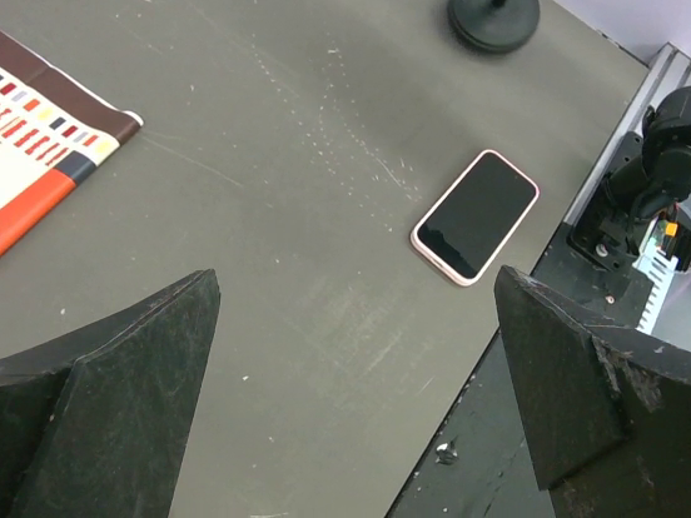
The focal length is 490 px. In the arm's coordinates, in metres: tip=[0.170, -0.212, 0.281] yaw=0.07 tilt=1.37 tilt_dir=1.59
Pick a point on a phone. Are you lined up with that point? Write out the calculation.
Phone: pixel (461, 235)
Where the gripper would land if lowered straight down: (282, 403)
Error right in the picture: about 0.159 m
Error up in the picture: about 0.156 m
Picture right, in the arm's axes = (cos(yaw), sin(yaw)) = (cos(0.07), sin(0.07)) = (0.998, 0.070)
Picture up, in the arm's axes = (-sin(yaw), cos(yaw)) = (-0.070, 0.998)
Move = error right * picture right + error up * picture up = 0.159 * (0.998, 0.070) + 0.156 * (-0.070, 0.998) = (0.148, 0.167) m
Target = tip + move = (0.170, -0.212) + (0.148, 0.167) = (0.318, -0.045) m
Distance to move = sqrt(0.148^2 + 0.167^2) = 0.223 m
Lined up (within 0.02 m)? 0.223 >= 0.02, so no
